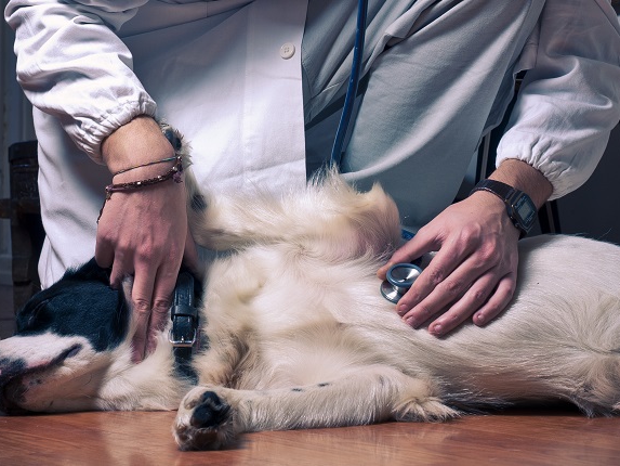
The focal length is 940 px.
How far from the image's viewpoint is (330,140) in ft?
5.27

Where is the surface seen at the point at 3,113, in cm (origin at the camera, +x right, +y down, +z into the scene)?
(-148, -58, 461)

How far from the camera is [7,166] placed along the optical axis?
4637 mm

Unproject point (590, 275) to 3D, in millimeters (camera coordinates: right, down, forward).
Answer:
(389, 59, 1298)

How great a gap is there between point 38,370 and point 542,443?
0.63 metres

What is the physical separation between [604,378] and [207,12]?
33.1 inches

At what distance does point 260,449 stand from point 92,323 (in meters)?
0.34

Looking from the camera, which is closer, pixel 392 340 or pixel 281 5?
pixel 392 340

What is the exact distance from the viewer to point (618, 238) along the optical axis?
2.80 meters

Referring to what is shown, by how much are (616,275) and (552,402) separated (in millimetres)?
198

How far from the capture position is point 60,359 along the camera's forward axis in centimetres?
122

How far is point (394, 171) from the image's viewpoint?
153cm

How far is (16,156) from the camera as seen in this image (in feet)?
8.98

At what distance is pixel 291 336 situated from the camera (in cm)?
125

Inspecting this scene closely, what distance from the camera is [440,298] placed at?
124cm

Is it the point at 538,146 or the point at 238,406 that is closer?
the point at 238,406

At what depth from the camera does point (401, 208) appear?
156cm

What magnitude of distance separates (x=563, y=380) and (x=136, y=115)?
671 millimetres

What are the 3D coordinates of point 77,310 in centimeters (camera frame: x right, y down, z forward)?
(-31, 10, 125)

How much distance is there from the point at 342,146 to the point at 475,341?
447 mm
